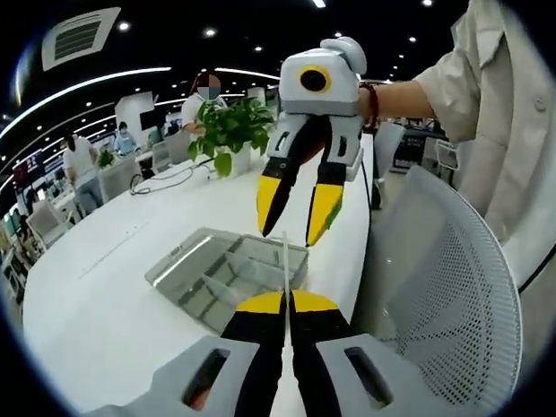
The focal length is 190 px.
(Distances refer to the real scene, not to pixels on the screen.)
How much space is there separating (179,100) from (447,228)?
6.201 m

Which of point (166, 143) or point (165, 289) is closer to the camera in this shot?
point (165, 289)

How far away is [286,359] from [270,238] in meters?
0.232

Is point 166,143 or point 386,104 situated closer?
point 386,104

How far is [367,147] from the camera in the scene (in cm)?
101.6

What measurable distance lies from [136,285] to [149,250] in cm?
10.8

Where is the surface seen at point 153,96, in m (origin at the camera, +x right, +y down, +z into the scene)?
(-3.602, -3.182, 3.832)

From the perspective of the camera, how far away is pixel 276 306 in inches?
3.53

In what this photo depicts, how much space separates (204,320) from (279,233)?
21.8 cm

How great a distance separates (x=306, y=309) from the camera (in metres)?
0.084

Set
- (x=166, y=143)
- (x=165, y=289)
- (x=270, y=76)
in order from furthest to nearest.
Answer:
(x=270, y=76)
(x=166, y=143)
(x=165, y=289)

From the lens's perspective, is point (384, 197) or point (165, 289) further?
point (384, 197)

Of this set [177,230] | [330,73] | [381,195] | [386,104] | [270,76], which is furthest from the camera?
[270,76]

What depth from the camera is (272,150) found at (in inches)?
6.67

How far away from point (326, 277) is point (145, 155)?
315.3 cm

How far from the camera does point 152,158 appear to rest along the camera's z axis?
2256mm

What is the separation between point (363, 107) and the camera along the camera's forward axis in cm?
19.2

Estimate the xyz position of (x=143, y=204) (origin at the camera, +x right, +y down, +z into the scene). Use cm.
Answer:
(-51.8, -1.3, 59.7)

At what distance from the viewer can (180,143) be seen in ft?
6.673

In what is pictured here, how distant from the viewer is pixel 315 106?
0.518 ft

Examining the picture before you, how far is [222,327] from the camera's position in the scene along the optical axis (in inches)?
7.94

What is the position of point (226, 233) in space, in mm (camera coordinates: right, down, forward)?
(-94, 46, 334)

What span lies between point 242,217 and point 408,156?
3.097 m
